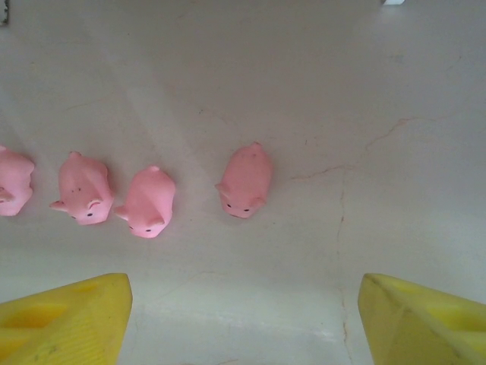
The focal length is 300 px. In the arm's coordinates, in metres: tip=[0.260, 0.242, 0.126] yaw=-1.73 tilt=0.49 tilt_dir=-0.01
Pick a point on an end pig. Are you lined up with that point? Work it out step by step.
End pig: pixel (244, 182)
Spot straight below the gripper: (257, 234)
Gap right in the picture ≈ -0.008 m
Gap up in the picture ≈ 0.036 m
Picture right, in the arm's axes = (cos(yaw), sin(yaw)) = (cos(-1.73), sin(-1.73)) = (-0.159, -0.987)
Picture up, in the arm's axes = (-sin(yaw), cos(yaw)) = (0.987, -0.159)
Move = gap right × picture right + gap up × picture up = -0.008 × (-0.159, -0.987) + 0.036 × (0.987, -0.159) = (0.037, 0.002) m
New position = tip + move = (0.260, 0.242) + (0.037, 0.002) = (0.297, 0.244) m
Length of the move = √(0.037² + 0.002²) = 0.037 m
Lined up (within 0.02 m)? 0.037 ≥ 0.02, so no
